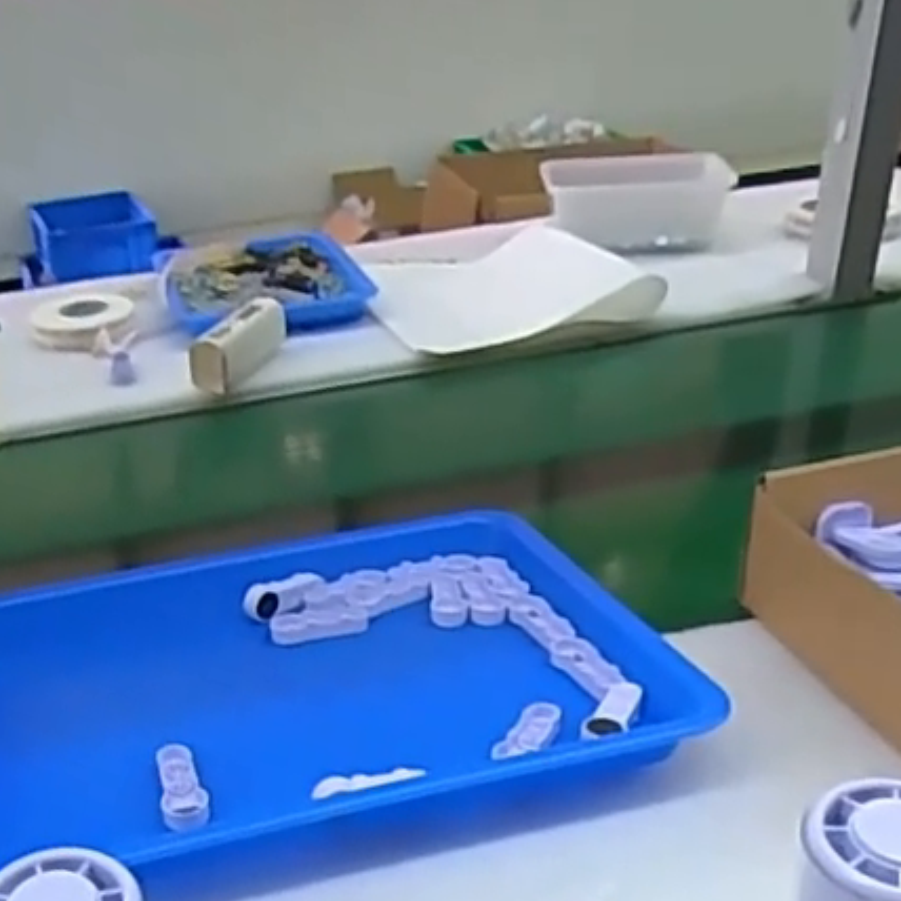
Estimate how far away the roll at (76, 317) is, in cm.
104.5
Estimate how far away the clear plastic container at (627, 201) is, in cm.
115.8
